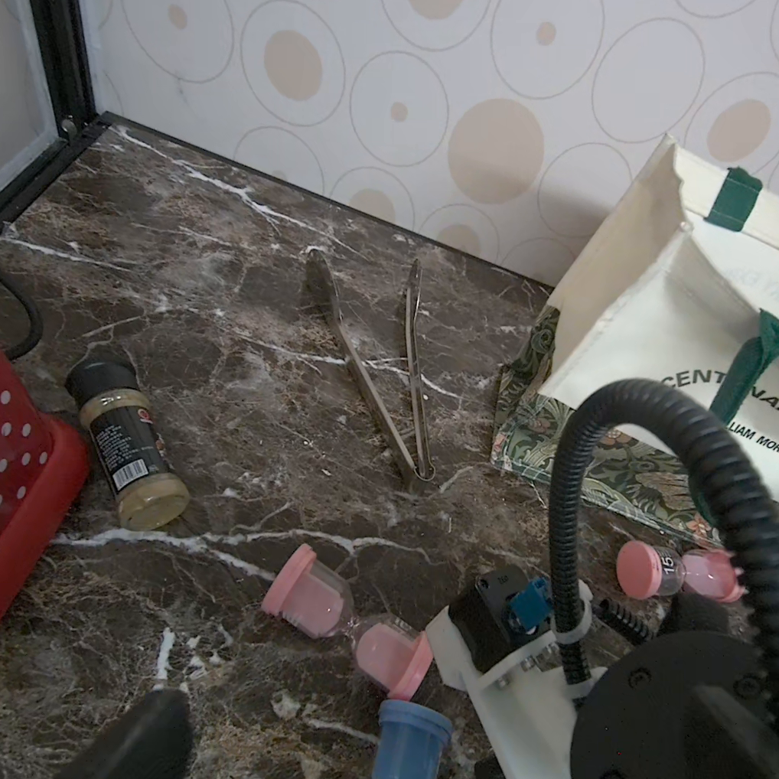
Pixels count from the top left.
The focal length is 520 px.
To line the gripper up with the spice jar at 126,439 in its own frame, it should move 18.6cm left and 6.0cm down.
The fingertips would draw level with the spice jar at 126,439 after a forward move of 21.5cm.
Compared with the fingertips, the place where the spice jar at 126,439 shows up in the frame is higher.
